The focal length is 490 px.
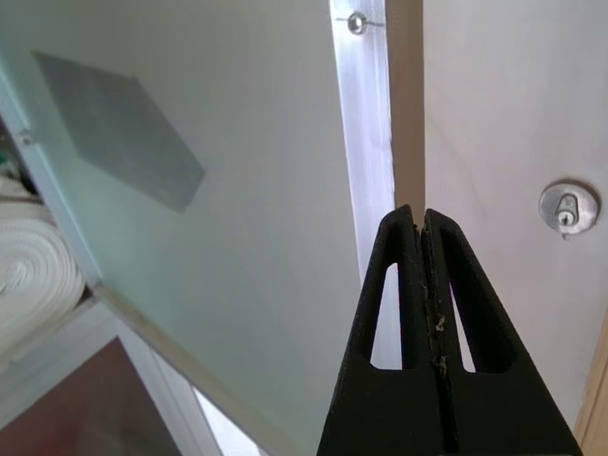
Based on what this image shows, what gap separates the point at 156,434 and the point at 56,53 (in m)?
0.707

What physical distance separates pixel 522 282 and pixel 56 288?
2.130 feet

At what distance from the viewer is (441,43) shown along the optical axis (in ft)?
1.222

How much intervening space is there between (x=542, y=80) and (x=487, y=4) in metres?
0.066

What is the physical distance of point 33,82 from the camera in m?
0.550

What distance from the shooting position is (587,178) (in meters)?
0.345

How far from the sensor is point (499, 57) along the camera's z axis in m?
0.346

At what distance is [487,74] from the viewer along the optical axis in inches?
14.10

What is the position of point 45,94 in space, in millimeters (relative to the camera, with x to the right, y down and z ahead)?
(-257, -135, 546)

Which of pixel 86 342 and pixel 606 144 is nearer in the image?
pixel 606 144

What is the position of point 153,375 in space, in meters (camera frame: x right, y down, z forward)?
(-0.260, 0.258, 0.908)

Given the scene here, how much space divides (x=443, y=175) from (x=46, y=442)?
0.701 meters

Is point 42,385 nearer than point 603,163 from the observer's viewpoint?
No

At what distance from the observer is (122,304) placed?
0.753 metres

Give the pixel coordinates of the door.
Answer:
[191, 191]

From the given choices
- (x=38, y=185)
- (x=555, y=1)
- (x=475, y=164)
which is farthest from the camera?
(x=38, y=185)

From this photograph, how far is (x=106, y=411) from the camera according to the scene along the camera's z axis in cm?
84.6

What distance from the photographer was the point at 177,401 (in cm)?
96.7
